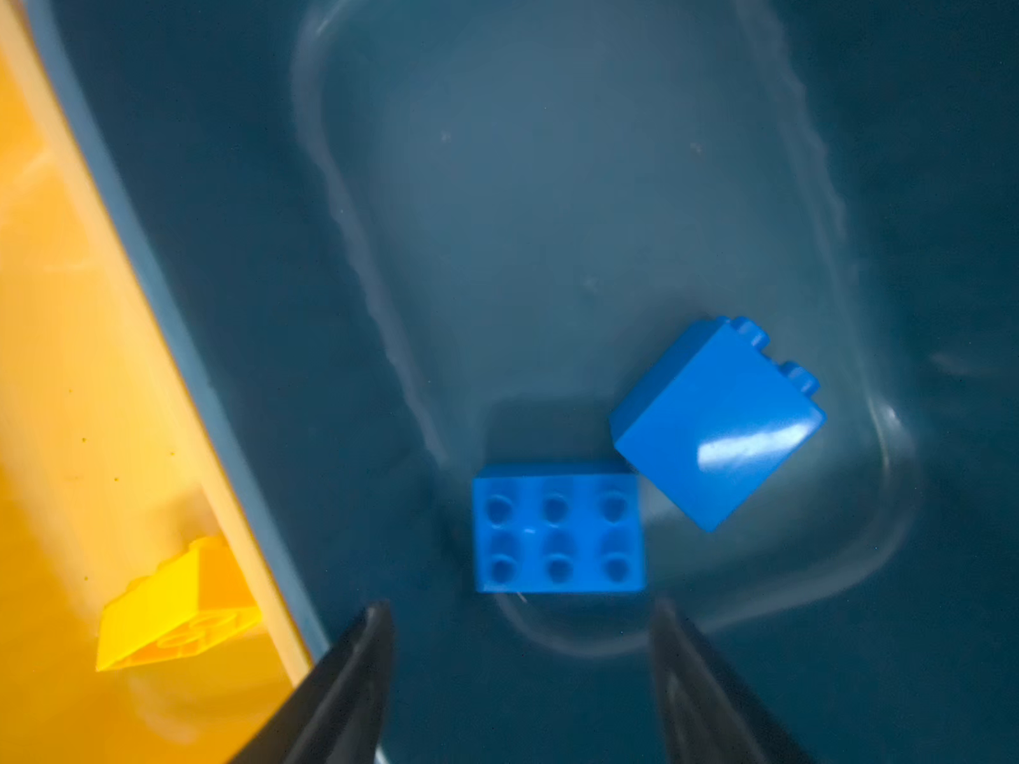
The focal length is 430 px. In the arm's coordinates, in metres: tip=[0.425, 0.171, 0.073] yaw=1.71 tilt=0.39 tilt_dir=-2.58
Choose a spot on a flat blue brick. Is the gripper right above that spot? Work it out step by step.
Flat blue brick: pixel (560, 529)
Spot straight below the gripper: (537, 547)
Offset right in the image ≈ 0.007 m
Offset up in the image ≈ 0.006 m
Image right, in the arm's axes = (cos(yaw), sin(yaw)) = (cos(1.71), sin(1.71)) = (-0.139, 0.990)
Image up, in the arm's axes = (-sin(yaw), cos(yaw)) = (-0.990, -0.139)
Move = offset right × image right + offset up × image up = 0.007 × (-0.139, 0.990) + 0.006 × (-0.990, -0.139) = (-0.007, 0.006) m
New position = tip + move = (0.425, 0.171) + (-0.007, 0.006) = (0.418, 0.177) m
Length of the move = √((-0.007)² + 0.006²) = 0.009 m
Lined up (within 0.02 m)? 0.009 < 0.02, so yes
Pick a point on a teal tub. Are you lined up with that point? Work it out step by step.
Teal tub: pixel (602, 198)
Spot straight below the gripper: (537, 547)
Offset right in the image ≈ 0.019 m
Offset up in the image ≈ 0.098 m
Image right, in the arm's axes = (cos(yaw), sin(yaw)) = (cos(1.71), sin(1.71)) = (-0.139, 0.990)
Image up, in the arm's axes = (-sin(yaw), cos(yaw)) = (-0.990, -0.139)
Move = offset right × image right + offset up × image up = 0.019 × (-0.139, 0.990) + 0.098 × (-0.990, -0.139) = (-0.100, 0.005) m
New position = tip + move = (0.425, 0.171) + (-0.100, 0.005) = (0.325, 0.176) m
Length of the move = √((-0.100)² + 0.005²) = 0.100 m
Lined up (within 0.02 m)? 0.100 ≥ 0.02, so no
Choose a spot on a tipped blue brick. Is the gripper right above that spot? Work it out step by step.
Tipped blue brick: pixel (719, 424)
Spot straight below the gripper: (537, 547)
Offset right in the image ≈ 0.047 m
Offset up in the image ≈ 0.040 m
Image right, in the arm's axes = (cos(yaw), sin(yaw)) = (cos(1.71), sin(1.71)) = (-0.139, 0.990)
Image up, in the arm's axes = (-sin(yaw), cos(yaw)) = (-0.990, -0.139)
Move = offset right × image right + offset up × image up = 0.047 × (-0.139, 0.990) + 0.040 × (-0.990, -0.139) = (-0.046, 0.041) m
New position = tip + move = (0.425, 0.171) + (-0.046, 0.041) = (0.379, 0.212) m
Length of the move = √((-0.046)² + 0.041²) = 0.062 m
Lined up (within 0.02 m)? 0.062 ≥ 0.02, so no
